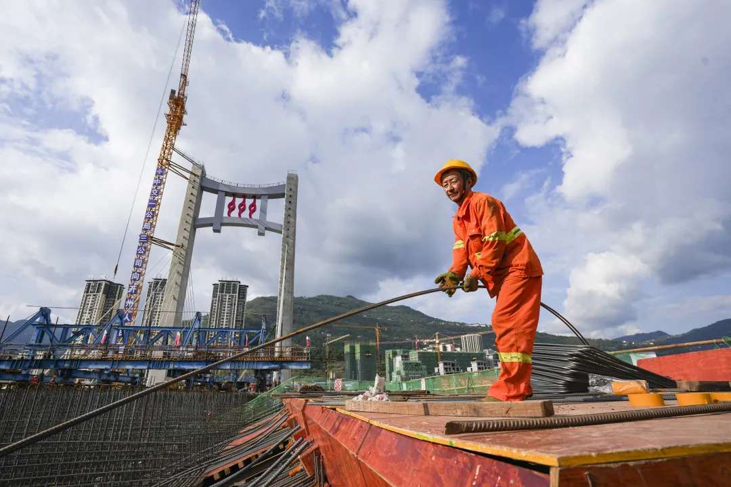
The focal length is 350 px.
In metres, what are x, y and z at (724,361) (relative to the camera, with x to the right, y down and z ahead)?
(7.20, 2.37, 7.01)

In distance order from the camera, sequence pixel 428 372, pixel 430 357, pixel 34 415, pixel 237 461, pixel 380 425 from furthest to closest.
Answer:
pixel 430 357 > pixel 428 372 > pixel 34 415 > pixel 237 461 > pixel 380 425

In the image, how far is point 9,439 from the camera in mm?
8820

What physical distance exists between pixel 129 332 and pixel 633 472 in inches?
1358

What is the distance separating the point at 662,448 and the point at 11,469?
1232 centimetres

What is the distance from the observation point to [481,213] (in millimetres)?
3033

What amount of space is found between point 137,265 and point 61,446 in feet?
114

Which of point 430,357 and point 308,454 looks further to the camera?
point 430,357

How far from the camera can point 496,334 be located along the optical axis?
112 inches

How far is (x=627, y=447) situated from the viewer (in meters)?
0.69

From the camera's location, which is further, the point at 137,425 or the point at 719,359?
the point at 137,425

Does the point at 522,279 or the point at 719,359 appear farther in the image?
the point at 719,359

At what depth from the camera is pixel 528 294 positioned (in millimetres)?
2824

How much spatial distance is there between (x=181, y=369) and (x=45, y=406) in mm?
16780

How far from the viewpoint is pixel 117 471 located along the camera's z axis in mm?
7844

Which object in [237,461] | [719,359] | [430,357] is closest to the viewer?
[237,461]

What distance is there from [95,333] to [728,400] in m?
33.8

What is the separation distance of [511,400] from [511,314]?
0.64 meters

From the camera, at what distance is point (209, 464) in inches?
282

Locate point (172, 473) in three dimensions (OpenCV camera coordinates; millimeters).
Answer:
(-4542, 5420, 8242)

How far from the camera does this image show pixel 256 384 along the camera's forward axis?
25141 mm

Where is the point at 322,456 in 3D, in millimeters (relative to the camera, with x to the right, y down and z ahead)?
(-320, 1591, 2604)

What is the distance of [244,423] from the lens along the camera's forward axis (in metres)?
13.0
